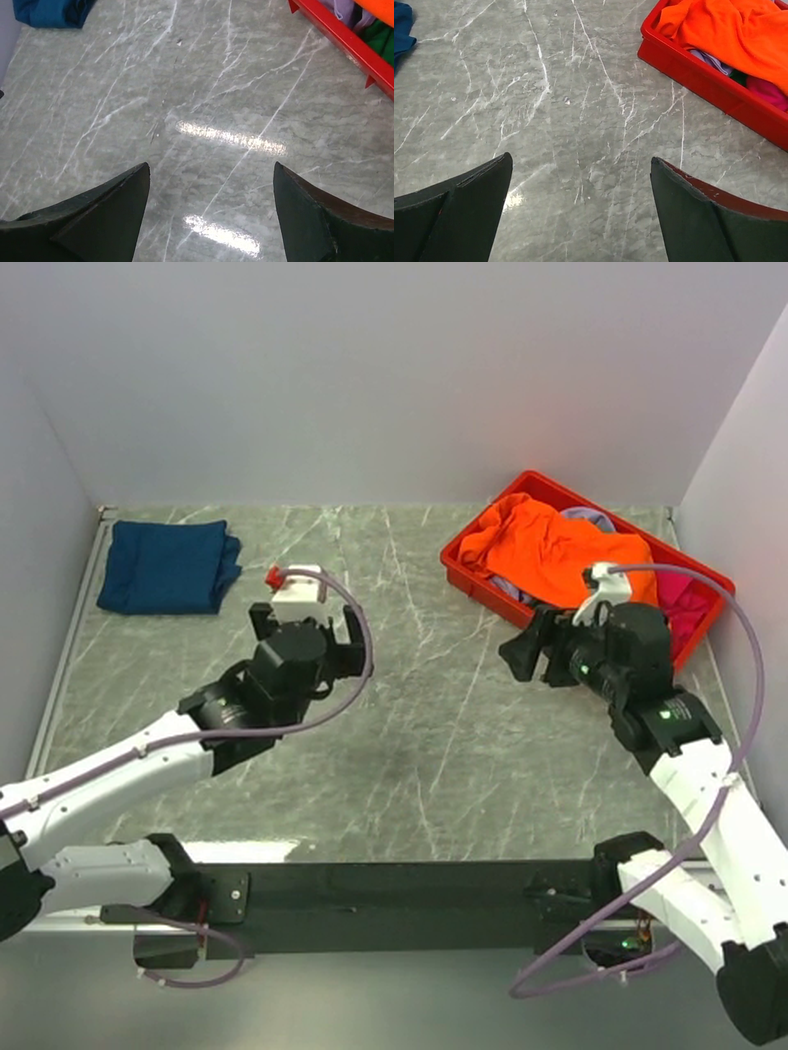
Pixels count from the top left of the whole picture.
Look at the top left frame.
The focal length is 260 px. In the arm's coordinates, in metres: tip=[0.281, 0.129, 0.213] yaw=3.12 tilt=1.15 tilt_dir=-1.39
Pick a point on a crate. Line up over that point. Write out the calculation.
Crate: pixel (354, 49)
Where the gripper would land: (284, 186)
Gap right in the image ≈ 0.090 m
Gap up in the image ≈ 0.124 m
Image right, in the arm's axes = (cos(yaw), sin(yaw)) = (cos(3.12), sin(3.12)) = (-1.000, 0.022)
Image up, in the arm's axes = (-sin(yaw), cos(yaw)) = (-0.022, -1.000)
Move = gap right · image right + gap up · image up = 0.090 · (-1.000, 0.022) + 0.124 · (-0.022, -1.000) = (-0.093, -0.122) m
New position = tip + move = (0.281, 0.129) + (-0.093, -0.122) = (0.188, 0.007) m
Length of the move = √((-0.093)² + (-0.122)²) = 0.153 m
Lined up before the move (within 0.02 m)? 0.153 ≥ 0.02, so no
